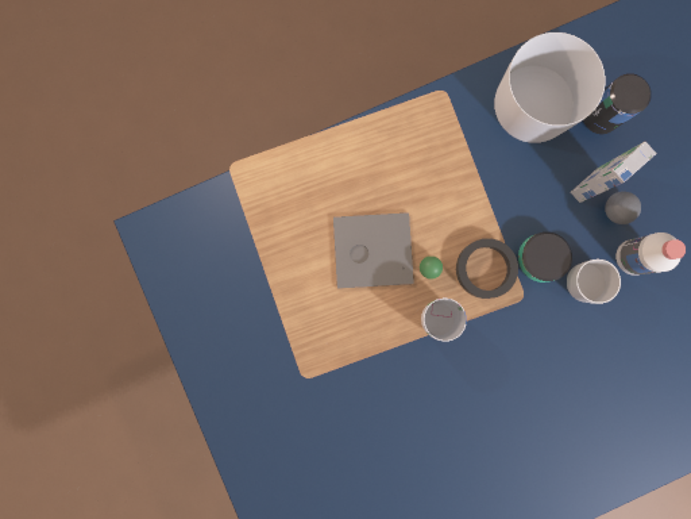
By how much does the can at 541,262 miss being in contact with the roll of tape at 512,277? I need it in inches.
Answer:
About 0.3 inches
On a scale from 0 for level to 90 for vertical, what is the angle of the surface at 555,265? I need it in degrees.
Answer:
About 0 deg
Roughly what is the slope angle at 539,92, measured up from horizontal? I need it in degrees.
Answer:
About 0 deg
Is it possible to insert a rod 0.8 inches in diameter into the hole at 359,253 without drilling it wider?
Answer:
Yes
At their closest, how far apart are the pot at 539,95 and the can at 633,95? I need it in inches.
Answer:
About 0.4 inches
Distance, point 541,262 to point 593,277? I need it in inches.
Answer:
About 4.2 inches
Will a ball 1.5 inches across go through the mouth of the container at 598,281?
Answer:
Yes
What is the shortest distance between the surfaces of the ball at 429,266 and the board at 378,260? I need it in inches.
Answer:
About 0.5 inches
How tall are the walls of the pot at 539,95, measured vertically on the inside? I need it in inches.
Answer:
About 4.5 inches
